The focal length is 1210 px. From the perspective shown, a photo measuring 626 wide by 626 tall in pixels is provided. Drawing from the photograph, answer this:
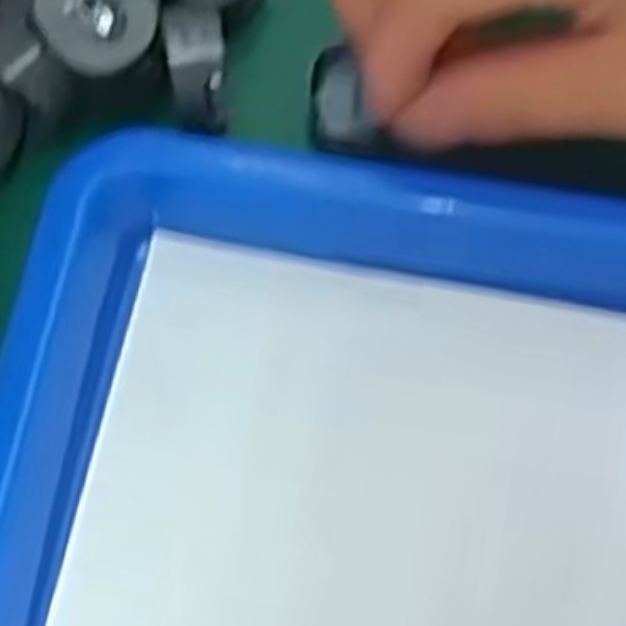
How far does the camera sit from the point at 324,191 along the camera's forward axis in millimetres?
289

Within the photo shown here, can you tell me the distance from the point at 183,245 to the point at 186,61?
4.3 centimetres

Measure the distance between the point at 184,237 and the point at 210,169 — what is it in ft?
0.066

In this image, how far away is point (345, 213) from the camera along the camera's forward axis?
0.290 meters

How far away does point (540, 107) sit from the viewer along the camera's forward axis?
27.2 cm

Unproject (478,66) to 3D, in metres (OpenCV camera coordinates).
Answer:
(0.037, -0.054, 0.272)

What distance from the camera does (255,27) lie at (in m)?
0.335

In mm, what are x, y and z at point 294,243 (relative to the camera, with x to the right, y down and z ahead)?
(-4, -16, 296)

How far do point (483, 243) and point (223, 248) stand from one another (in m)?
0.063

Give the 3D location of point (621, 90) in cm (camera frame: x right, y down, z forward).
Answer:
(6.6, -4.7, 26.4)

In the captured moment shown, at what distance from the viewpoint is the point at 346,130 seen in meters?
0.311

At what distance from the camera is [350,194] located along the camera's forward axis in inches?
11.35

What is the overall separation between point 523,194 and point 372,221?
0.036 metres

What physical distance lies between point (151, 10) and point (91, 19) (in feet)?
0.046

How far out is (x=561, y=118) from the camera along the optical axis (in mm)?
272

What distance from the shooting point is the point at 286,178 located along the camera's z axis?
289 mm

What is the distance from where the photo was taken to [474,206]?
28.5 centimetres
